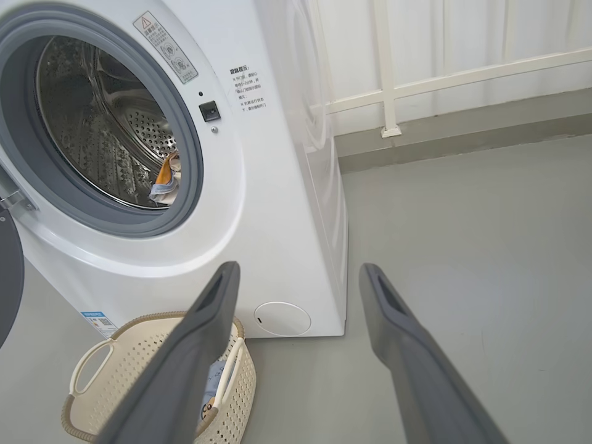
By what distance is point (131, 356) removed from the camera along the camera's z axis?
601 mm

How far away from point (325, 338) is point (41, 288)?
3.455 feet

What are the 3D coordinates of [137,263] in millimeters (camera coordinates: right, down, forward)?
(-302, 78, 565)

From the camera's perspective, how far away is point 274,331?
603mm

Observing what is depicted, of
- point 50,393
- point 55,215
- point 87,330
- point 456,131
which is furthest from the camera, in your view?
point 456,131

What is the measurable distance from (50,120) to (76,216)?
0.599 ft

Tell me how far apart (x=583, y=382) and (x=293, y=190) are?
0.50 meters

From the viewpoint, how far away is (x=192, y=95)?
371 mm

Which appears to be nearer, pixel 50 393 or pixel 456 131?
pixel 50 393

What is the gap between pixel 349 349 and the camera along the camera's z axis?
0.57m

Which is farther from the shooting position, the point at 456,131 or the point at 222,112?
the point at 456,131

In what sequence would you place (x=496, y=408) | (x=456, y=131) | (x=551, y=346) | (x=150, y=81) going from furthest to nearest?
1. (x=456, y=131)
2. (x=551, y=346)
3. (x=496, y=408)
4. (x=150, y=81)

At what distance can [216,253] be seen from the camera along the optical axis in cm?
49.7

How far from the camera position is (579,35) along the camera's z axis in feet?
3.06

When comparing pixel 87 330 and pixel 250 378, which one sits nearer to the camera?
pixel 250 378

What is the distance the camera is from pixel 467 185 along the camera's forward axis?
882 mm

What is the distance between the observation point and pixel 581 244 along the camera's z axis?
0.61 meters

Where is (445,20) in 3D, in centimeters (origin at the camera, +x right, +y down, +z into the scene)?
(48.1, -64.7, 95.0)

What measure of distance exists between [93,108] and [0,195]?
30.6cm

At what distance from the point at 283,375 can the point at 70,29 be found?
0.62 meters

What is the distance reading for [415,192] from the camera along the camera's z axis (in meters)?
0.93

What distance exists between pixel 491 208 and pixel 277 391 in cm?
67.7

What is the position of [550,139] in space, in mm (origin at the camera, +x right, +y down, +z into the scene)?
(816, -266, 954)
